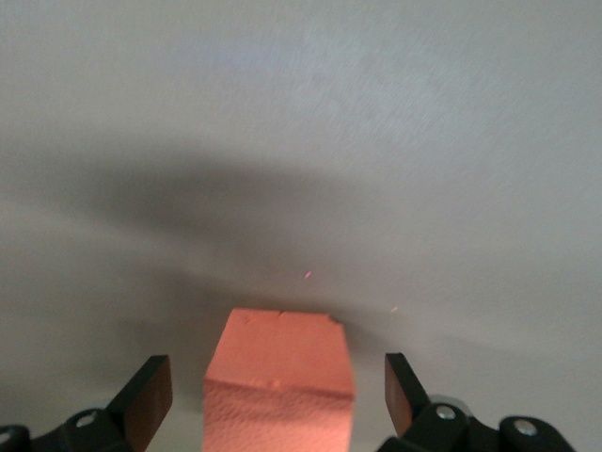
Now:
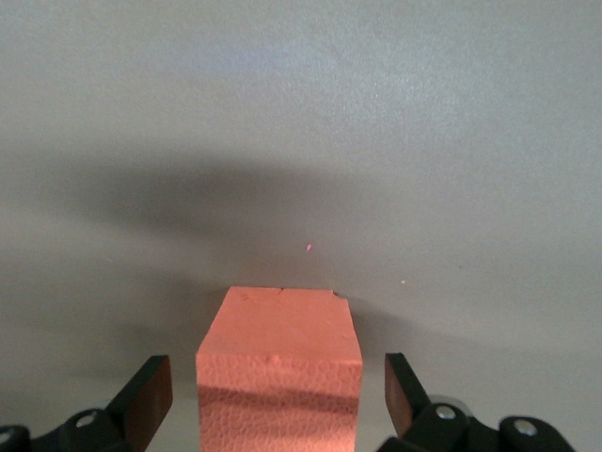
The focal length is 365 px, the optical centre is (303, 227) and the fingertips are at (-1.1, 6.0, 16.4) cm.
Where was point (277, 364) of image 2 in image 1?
[278, 389]
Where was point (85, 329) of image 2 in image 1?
[85, 327]
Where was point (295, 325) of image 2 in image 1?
[294, 350]
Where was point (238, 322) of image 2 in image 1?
[241, 346]
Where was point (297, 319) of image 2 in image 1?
[296, 344]
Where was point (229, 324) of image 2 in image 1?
[233, 347]
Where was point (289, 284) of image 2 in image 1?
[287, 306]
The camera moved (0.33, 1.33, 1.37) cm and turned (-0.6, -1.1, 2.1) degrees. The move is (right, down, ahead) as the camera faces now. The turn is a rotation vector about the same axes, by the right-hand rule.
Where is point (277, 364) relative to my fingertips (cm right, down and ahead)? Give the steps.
Match in image 1: (278, 389)
Lens distortion: small
Without the rotation = (278, 389) rotated by (0.6, 1.1, -2.1) degrees = (291, 385)
Parallax in y = 385 - 364 = 21 px
Pixels from centre = 385 - 227 = 158 px
Depth = (focal length * move down - pixels from centre * move ahead) / parallax = (365 * 1.33 - 158 * 1.37) / 21 = (485.45 - 216.46) / 21 = 268.99 / 21 = 12.8 cm
Right of the camera = (x - centre x) * depth / focal length = (277 - 303) * 12.8 / 365 = -0.9 cm
Down from the camera = (y - centre y) * depth / focal length = (364 - 227) * 12.8 / 365 = 4.8 cm
Offset = (right, down, depth) - fingertips = (-0.9, 4.8, 12.8) - (-1.1, 6.0, 16.4) = (0.2, -1.2, -3.6) cm
Would the fingertips close on that exact spot? maybe
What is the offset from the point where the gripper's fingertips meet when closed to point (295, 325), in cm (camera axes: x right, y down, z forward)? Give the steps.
Match in image 1: (294, 350)
Lens distortion: small
Without the rotation = (294, 350) rotated by (0.6, 1.1, -2.1) degrees = (305, 346)
Parallax in y = 346 - 325 = 21 px
Pixels from centre = 346 - 227 = 119 px
Depth = (focal length * move down - pixels from centre * move ahead) / parallax = (365 * 1.33 - 119 * 1.37) / 21 = (485.45 - 163.03) / 21 = 322.42 / 21 = 15.4 cm
Right of the camera = (x - centre x) * depth / focal length = (295 - 303) * 15.4 / 365 = -0.3 cm
Down from the camera = (y - centre y) * depth / focal length = (325 - 227) * 15.4 / 365 = 4.1 cm
Offset = (right, down, depth) - fingertips = (-0.3, 4.1, 15.4) - (-1.1, 6.0, 16.4) = (0.8, -1.9, -1.0) cm
Would the fingertips close on that exact spot? no
